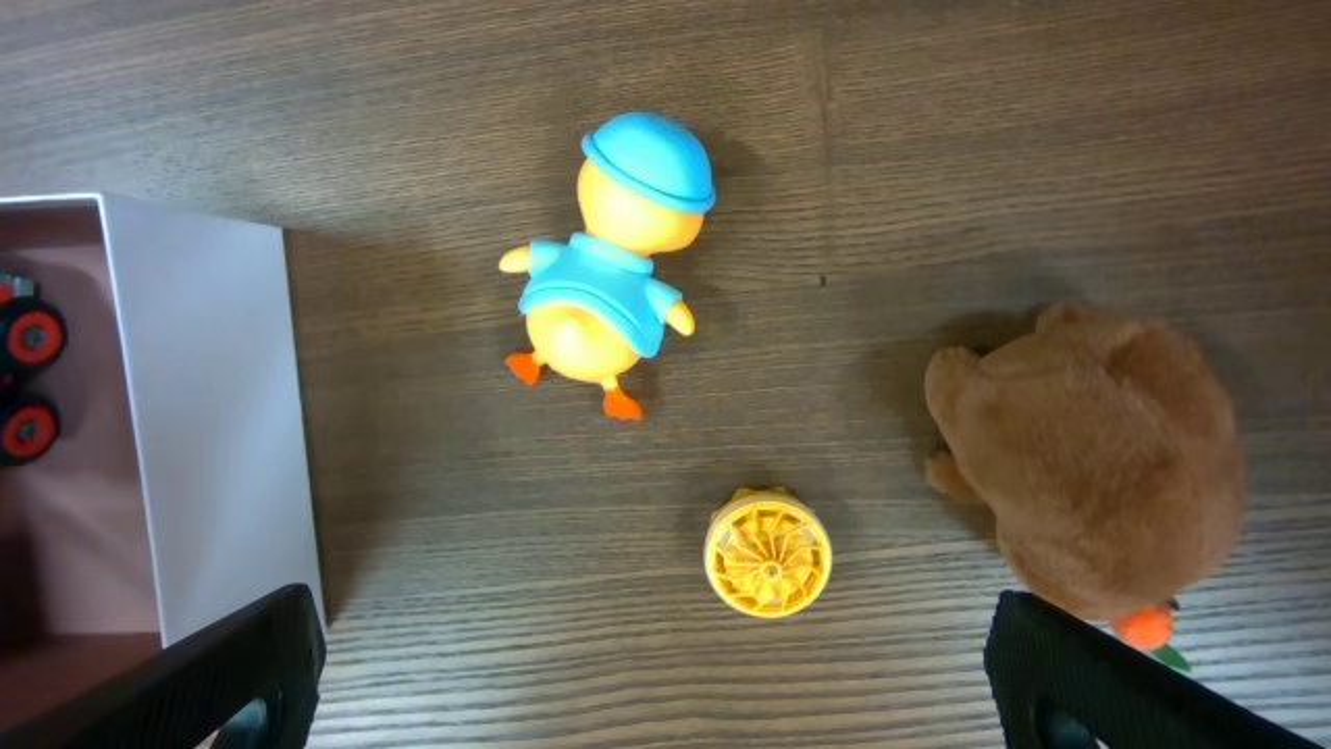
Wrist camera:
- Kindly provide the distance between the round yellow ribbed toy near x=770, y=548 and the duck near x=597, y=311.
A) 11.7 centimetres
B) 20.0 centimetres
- A)
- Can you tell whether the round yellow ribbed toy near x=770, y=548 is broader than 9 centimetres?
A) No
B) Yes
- A)
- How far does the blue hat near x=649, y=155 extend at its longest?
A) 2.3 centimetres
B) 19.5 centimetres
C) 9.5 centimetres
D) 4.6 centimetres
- D)
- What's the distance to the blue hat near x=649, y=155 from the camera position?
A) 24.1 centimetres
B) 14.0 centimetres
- A)
